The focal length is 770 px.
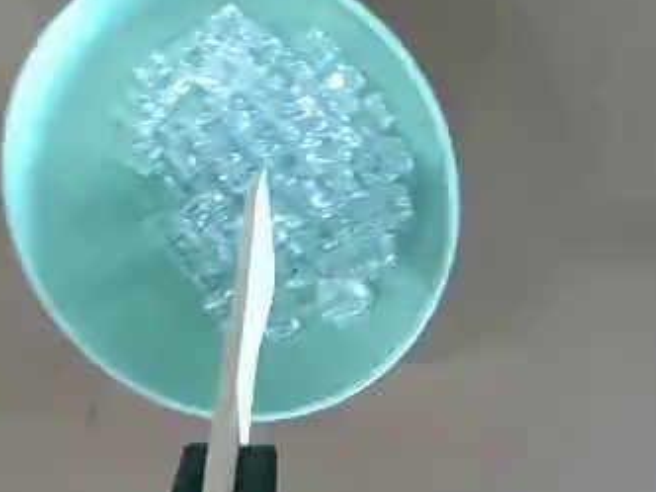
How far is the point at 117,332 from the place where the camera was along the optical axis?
35.7 cm

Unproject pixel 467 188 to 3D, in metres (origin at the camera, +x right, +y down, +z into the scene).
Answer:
(0.069, -0.029, 0.387)

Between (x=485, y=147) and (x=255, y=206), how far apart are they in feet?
0.610

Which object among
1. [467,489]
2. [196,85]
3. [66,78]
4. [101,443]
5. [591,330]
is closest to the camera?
[66,78]

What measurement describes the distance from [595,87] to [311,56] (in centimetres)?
13.3

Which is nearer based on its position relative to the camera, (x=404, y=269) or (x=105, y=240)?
(x=404, y=269)

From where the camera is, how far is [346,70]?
1.117 feet

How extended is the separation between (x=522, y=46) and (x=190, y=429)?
0.951 ft

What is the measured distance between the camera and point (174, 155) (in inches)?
14.64

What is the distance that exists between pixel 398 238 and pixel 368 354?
5.7 cm

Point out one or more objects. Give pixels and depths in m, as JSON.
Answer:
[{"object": "flat light wooden spoon", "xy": [246, 327], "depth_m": 0.182}]

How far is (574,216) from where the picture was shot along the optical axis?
38.0 cm

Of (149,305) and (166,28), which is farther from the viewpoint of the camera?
(149,305)

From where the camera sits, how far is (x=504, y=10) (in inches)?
14.11

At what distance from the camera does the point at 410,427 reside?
435 millimetres

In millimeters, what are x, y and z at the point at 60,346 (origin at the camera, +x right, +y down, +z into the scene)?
(-167, 63, 470)

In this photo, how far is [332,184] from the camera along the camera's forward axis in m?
0.357

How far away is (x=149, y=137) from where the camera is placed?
37.1 cm
